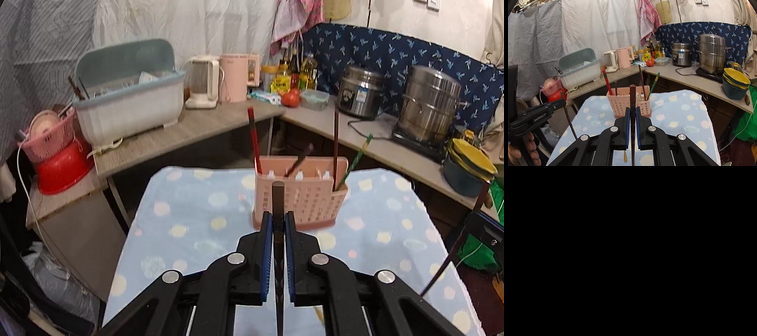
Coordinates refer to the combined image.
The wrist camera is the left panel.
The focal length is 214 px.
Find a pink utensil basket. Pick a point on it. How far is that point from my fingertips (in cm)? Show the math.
Where the fingertips would meet: pixel (278, 217), depth ≈ 13.1 cm
Pink utensil basket: pixel (306, 202), depth ≈ 40.3 cm
Forward = object depth - fingertip depth = 40.3 - 13.1 = 27.2 cm
Right of the fingertips ≈ 5.4 cm
Down from the fingertips ≈ 4.3 cm
Straight-line distance = √(forward² + right² + down²) = √(27.2² + 5.4² + 4.3²) = 28.1 cm
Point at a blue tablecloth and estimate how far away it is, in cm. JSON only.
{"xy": [194, 214], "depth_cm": 44.6}
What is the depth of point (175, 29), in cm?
73.5
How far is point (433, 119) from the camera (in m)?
0.72
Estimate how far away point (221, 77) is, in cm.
91.0
